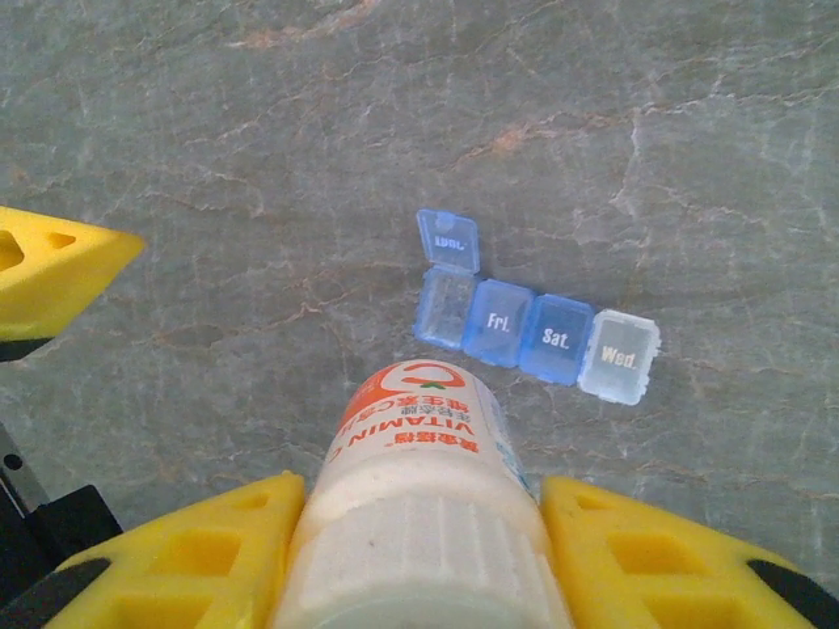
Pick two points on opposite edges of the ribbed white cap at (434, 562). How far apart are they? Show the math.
True span ≈ 3.4 cm
Opposite edges: (295, 562), (546, 562)
Apparent span = 546 − 295 = 251 px
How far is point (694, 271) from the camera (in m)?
0.24
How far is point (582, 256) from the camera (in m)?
0.25
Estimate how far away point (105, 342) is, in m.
0.38
